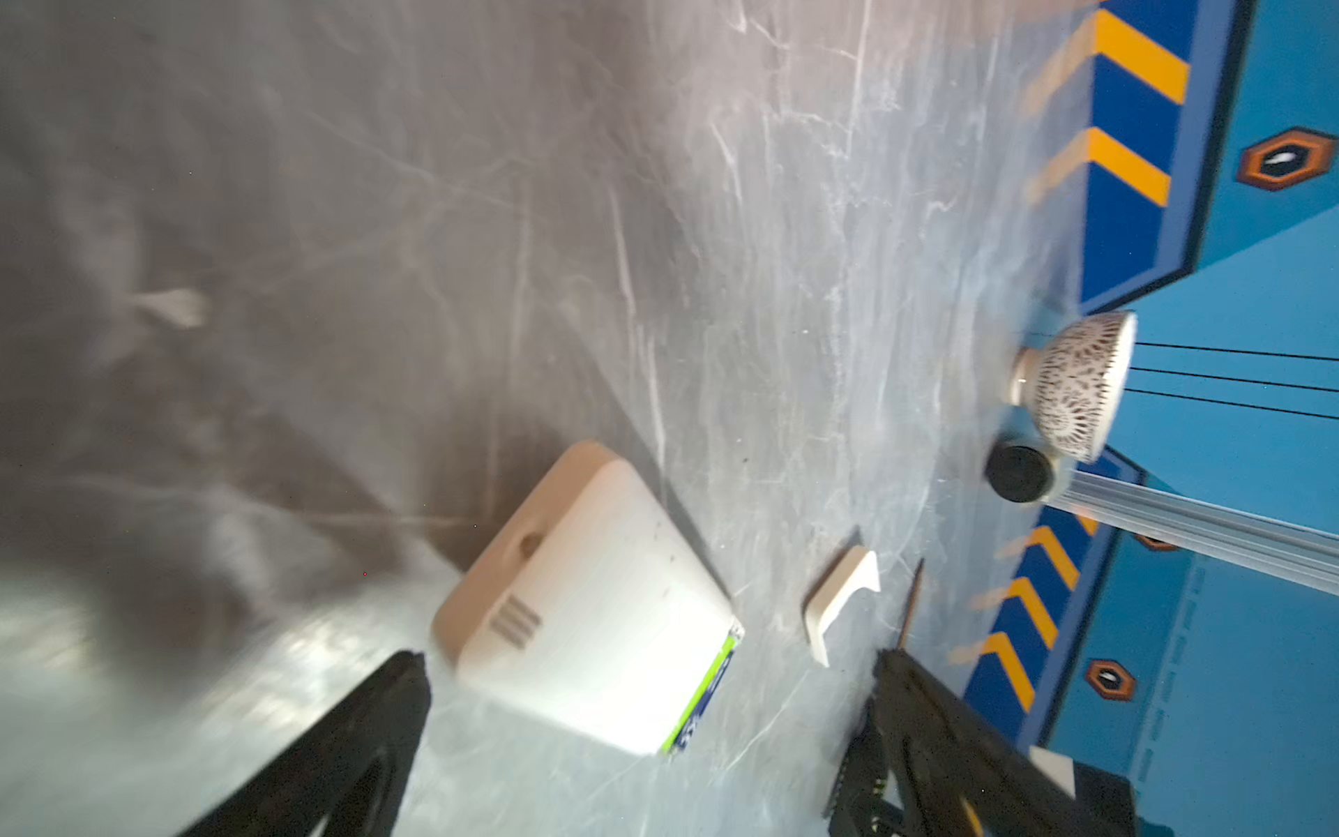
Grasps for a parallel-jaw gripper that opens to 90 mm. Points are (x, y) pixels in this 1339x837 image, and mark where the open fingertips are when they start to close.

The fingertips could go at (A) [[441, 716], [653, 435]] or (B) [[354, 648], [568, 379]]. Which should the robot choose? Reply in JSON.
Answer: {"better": "A", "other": "slips"}

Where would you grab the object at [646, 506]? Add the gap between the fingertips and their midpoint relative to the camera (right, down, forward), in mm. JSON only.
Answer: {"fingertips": [[547, 731], [693, 519]], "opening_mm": 73, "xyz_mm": [-8, 61, 148]}

